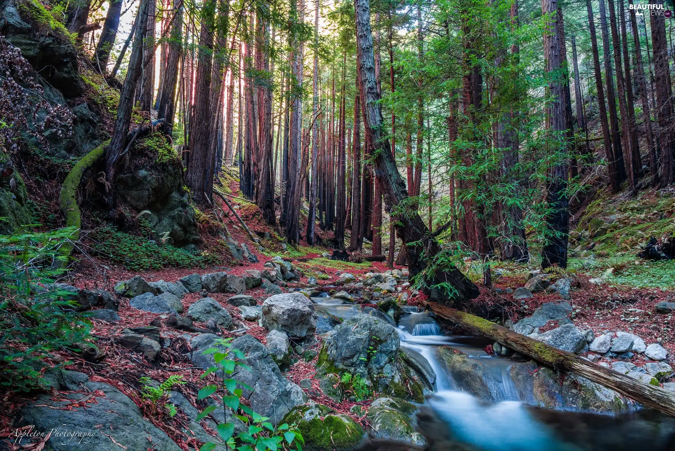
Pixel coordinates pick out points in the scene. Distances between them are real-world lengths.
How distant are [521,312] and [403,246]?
267cm

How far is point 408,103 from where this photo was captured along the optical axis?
6.95m

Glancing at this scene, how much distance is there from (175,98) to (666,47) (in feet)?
53.9

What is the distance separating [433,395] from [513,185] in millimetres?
3696

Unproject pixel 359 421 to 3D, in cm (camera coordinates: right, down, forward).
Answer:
(24, 215, 382)

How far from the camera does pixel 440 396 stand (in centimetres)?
507

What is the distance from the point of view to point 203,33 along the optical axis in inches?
334

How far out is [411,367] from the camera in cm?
528

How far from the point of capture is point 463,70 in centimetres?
729

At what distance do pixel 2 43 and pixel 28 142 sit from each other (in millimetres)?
3384

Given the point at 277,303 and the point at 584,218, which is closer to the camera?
the point at 277,303

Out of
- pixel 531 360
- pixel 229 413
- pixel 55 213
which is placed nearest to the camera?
pixel 229 413

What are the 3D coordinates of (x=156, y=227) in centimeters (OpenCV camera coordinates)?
(-456, 5, 877)

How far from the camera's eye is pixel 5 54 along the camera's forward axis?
14.0ft

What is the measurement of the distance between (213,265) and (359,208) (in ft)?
30.0

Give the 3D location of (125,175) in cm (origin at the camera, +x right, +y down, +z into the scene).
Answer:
(-517, -122, 848)

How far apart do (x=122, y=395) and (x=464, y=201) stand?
30.3 ft

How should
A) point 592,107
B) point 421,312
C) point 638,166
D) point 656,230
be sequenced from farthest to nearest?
point 592,107
point 638,166
point 656,230
point 421,312

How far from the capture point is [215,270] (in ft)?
28.3

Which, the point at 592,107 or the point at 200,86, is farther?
the point at 592,107

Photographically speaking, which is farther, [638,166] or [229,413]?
[638,166]

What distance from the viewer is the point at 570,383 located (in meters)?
4.71

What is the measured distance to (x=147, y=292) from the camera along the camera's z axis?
5.35m
